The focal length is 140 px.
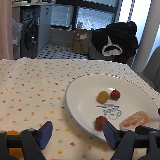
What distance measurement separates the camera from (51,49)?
2.528 metres

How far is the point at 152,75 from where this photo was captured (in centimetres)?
112.0

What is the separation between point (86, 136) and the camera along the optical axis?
22.2 centimetres

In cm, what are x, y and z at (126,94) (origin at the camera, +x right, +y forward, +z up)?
(11.8, 32.8, -3.5)

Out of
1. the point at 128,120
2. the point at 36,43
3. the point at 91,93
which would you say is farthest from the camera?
the point at 36,43

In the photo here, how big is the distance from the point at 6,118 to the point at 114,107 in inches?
9.11

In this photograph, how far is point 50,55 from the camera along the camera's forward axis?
2281mm

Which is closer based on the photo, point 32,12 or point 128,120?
point 128,120

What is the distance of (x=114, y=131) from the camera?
0.104 meters

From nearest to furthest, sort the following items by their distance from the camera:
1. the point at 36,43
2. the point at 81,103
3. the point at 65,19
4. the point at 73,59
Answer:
1. the point at 81,103
2. the point at 73,59
3. the point at 36,43
4. the point at 65,19

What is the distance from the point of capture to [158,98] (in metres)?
0.345

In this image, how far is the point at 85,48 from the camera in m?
2.459

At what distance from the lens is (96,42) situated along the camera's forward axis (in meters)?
1.153

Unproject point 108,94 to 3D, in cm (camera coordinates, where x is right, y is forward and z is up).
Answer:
(6.5, 30.1, -3.2)

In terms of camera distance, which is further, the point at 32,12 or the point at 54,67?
the point at 32,12

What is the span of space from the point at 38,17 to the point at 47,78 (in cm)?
178.7

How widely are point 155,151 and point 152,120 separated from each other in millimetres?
219

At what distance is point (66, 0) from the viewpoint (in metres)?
2.360

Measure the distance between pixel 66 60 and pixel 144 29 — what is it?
40.03 inches

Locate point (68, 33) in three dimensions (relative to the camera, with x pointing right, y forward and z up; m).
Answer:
(-0.221, 2.605, 0.935)

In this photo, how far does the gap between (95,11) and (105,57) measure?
5.676 ft

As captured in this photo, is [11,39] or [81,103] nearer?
[81,103]

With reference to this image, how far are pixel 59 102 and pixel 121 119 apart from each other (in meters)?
0.138
